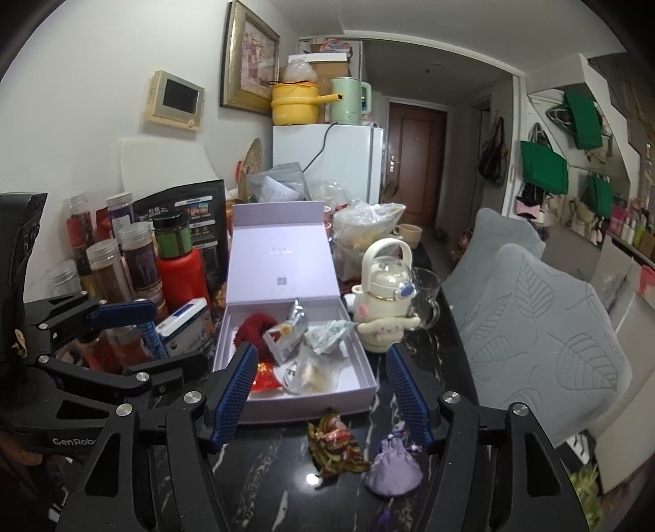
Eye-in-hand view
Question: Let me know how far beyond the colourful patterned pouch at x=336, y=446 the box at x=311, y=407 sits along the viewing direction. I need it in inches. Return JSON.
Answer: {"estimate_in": 2.6}

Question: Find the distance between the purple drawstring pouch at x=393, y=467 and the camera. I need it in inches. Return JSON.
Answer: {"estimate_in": 8.6}

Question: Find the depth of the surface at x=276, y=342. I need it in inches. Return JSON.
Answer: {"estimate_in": 15.4}

